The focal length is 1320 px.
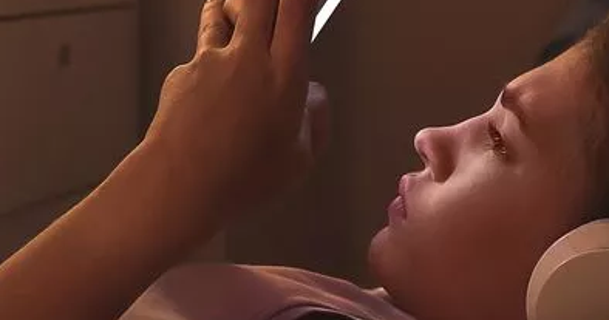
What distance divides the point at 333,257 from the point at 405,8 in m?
0.41

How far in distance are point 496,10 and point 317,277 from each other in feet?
3.30

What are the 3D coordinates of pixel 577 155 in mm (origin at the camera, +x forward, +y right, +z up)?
(786, 164, 3)

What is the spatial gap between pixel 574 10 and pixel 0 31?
0.78 m

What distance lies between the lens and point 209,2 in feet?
2.83

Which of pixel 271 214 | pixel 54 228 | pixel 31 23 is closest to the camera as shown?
pixel 54 228

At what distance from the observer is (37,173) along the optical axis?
153 cm

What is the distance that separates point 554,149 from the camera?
797 mm

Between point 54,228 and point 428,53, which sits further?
point 428,53

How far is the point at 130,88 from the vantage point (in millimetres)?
1720

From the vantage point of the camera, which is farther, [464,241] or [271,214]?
[271,214]

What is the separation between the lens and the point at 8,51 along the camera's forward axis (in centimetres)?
145

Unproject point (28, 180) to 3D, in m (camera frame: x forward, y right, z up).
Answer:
(1.51, -0.31, -0.02)

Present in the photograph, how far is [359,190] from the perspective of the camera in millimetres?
2075

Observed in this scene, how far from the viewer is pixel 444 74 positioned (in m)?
1.99

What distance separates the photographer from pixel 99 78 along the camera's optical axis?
1645 millimetres

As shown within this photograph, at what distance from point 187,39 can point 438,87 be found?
0.45m

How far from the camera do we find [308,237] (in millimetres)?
2013

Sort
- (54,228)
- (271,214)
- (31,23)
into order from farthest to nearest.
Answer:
(271,214) > (31,23) > (54,228)

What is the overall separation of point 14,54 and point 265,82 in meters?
0.73

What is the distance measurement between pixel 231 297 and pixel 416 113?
113 centimetres

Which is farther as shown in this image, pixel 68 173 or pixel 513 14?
pixel 513 14

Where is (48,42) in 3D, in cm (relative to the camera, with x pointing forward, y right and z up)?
(152, -29, 13)
